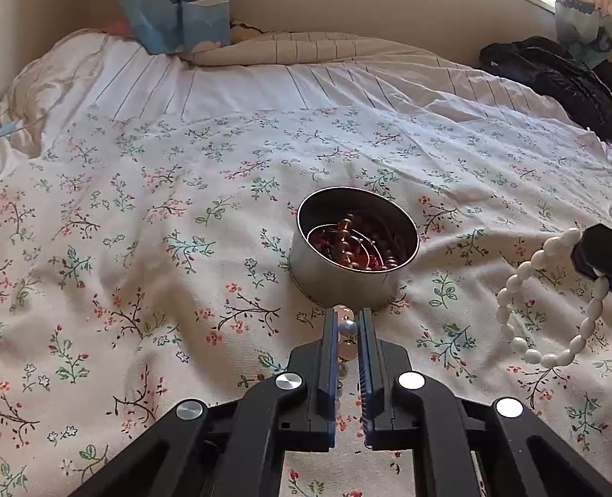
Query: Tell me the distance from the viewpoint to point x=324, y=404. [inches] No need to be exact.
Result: about 3 in
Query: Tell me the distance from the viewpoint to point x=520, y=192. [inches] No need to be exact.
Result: about 13 in
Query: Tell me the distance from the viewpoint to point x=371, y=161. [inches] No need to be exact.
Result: about 15 in
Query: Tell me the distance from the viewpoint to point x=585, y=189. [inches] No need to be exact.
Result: about 15 in
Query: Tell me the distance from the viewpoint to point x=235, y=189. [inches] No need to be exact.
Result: about 12 in
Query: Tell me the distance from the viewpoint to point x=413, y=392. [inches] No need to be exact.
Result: about 3 in
